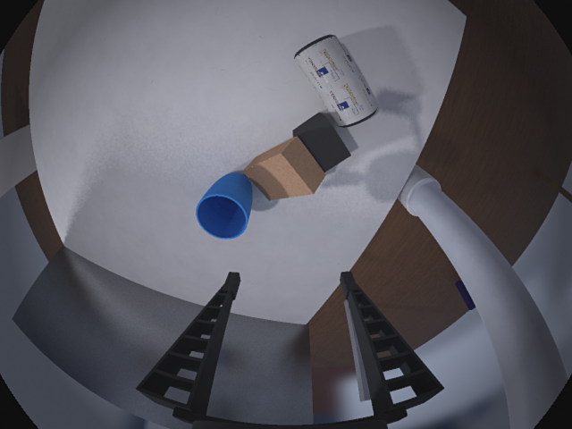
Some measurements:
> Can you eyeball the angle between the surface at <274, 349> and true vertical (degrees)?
0
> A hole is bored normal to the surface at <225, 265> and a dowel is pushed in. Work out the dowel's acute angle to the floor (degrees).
90
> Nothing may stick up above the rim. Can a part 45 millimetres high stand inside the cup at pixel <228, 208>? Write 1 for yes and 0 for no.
1
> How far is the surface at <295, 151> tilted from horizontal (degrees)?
50
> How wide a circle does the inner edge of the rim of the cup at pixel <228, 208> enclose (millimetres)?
73
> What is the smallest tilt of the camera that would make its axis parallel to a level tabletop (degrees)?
56
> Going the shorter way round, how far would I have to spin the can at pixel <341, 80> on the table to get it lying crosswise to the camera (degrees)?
56
